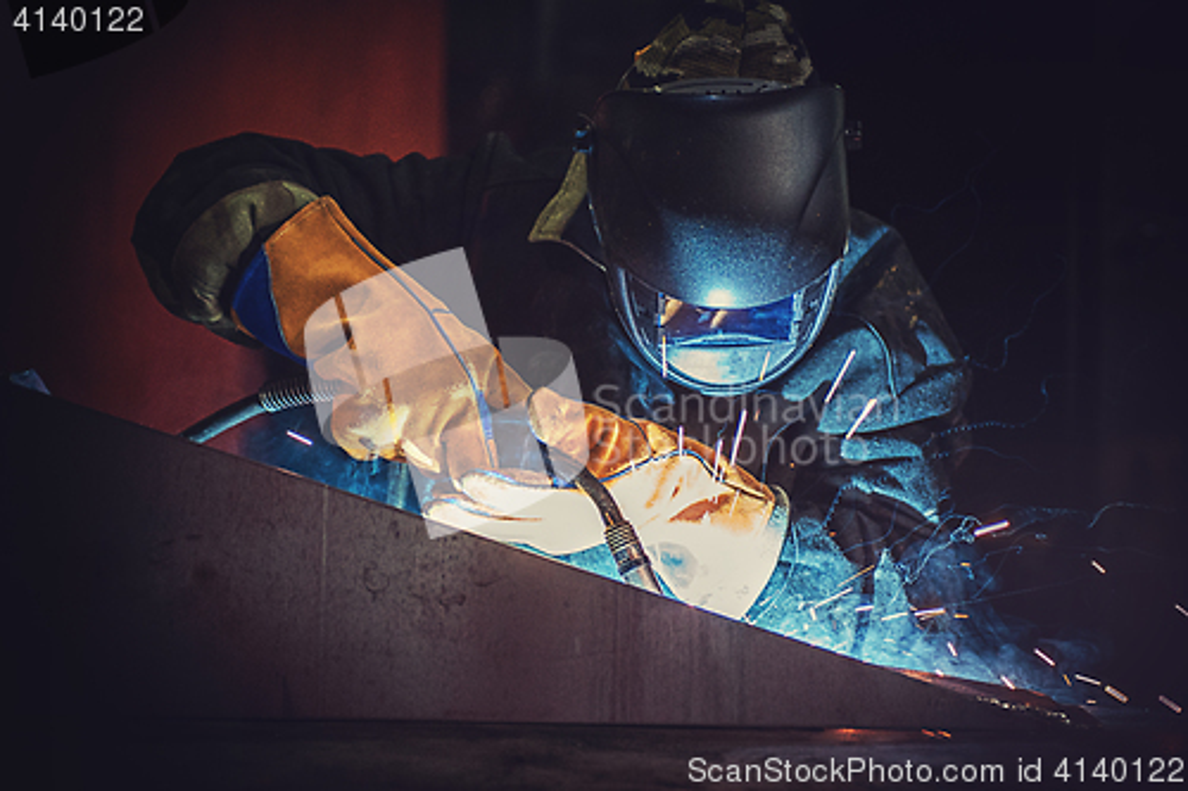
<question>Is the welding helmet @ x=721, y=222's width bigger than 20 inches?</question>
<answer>no</answer>
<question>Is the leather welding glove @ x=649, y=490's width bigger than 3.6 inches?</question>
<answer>yes</answer>
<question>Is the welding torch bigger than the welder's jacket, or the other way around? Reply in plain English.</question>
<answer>The welder's jacket is the bigger object.</answer>
